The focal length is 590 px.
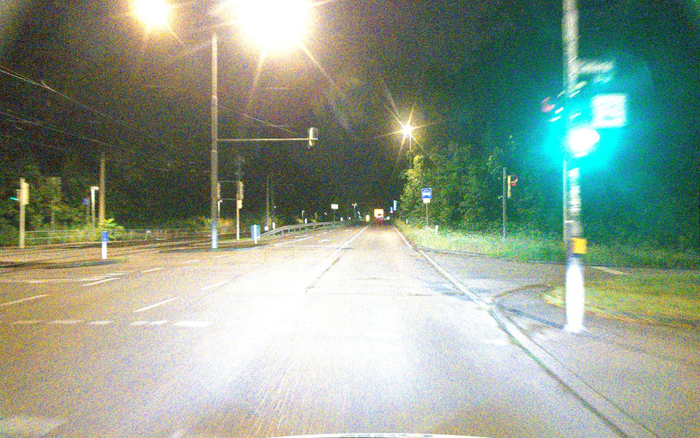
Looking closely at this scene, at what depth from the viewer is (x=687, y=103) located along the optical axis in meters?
28.5

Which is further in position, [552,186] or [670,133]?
[552,186]

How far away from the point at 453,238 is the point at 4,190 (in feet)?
97.9

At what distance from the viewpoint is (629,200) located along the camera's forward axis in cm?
3061

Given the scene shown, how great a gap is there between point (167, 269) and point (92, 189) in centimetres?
3461

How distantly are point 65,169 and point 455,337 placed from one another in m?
46.0

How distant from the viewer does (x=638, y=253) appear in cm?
2271

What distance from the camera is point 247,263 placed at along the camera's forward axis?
2019 centimetres

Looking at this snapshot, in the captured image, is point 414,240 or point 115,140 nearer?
point 414,240

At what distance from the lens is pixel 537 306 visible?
10025mm

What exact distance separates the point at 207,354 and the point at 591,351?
4.42 metres

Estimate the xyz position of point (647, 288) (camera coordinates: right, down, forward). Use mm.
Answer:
(5461, 1304, 11031)

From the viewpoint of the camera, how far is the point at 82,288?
1385 cm

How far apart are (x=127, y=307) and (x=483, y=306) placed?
6.38 m

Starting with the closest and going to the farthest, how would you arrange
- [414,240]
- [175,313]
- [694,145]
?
1. [175,313]
2. [694,145]
3. [414,240]

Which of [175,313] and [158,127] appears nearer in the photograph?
[175,313]

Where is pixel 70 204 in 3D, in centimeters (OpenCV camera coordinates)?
(-2404, -87, 4960)

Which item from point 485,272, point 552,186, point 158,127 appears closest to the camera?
point 485,272

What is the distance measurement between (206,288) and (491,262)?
12003 mm

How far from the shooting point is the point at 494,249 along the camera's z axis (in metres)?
24.5

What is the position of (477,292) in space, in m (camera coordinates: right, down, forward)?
(2.58, 1.55, 12.48)

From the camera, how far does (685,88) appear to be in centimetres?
3096

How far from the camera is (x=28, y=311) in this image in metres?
10.6
